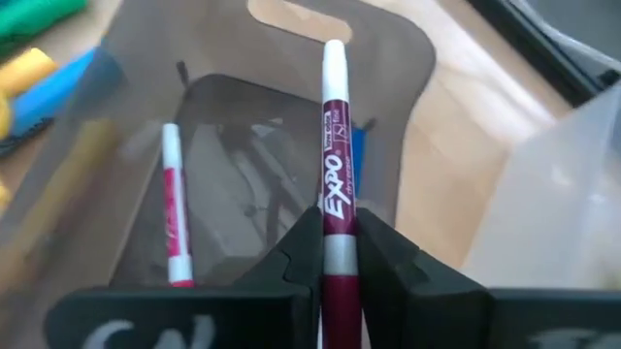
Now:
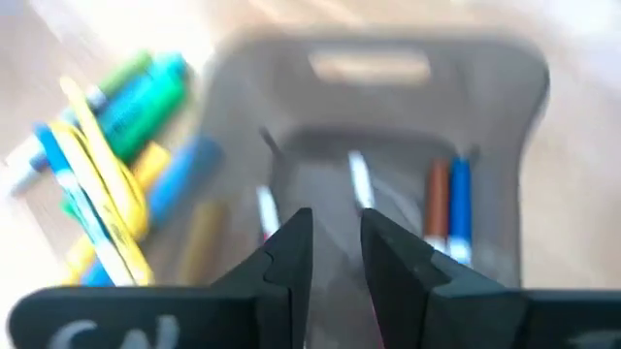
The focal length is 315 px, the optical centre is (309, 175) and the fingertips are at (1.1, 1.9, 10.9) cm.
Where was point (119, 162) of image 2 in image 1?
out of view
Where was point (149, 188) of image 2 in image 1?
[16, 93]
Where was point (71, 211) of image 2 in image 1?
out of view
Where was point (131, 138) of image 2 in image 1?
[1, 29]
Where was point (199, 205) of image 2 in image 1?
[85, 124]
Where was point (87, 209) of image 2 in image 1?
out of view
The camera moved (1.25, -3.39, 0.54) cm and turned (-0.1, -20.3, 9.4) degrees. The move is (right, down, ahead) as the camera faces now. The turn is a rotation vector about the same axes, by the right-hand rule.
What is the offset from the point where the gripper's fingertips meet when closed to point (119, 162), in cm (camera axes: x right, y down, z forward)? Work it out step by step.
Same point in image 1: out of view, so can't triangulate
Depth ≈ 20.7 cm
Right of the camera = (x − centre x) × depth ÷ focal length = (119 − 309) × 20.7 ÷ 315 = -12.5 cm
Down from the camera = (y − centre y) × depth ÷ focal length = (162 − 175) × 20.7 ÷ 315 = -0.9 cm
Offset = (right, down, depth) − fingertips = (-12.5, -0.9, 20.7) − (1.1, 1.9, 10.9) = (-13.6, -2.8, 9.8) cm
If I closed now, would that point be between the fingertips? no
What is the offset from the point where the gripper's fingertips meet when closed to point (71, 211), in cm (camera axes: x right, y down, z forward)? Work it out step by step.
Same point in image 1: out of view, so can't triangulate
Depth ≈ 21.7 cm
Right of the camera ≈ -16.6 cm
Down from the camera ≈ 2.5 cm
Offset = (right, down, depth) − fingertips = (-16.6, 2.5, 21.7) − (1.1, 1.9, 10.9) = (-17.7, 0.6, 10.8) cm
If I closed now, would that point be between the fingertips? no
